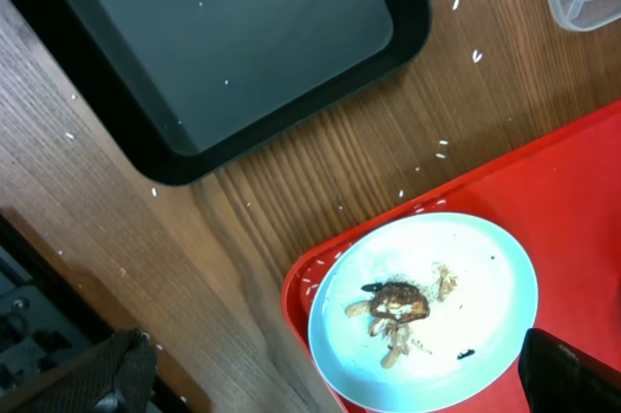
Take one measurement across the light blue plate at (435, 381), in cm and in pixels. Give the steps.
Real span ≈ 18.3 cm
Edges: (312, 350), (535, 276)
Apparent span = √((535 − 312)² + (350 − 276)²) = 235 px
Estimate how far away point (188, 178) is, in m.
0.232
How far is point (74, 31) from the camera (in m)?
0.217
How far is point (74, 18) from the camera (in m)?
0.219
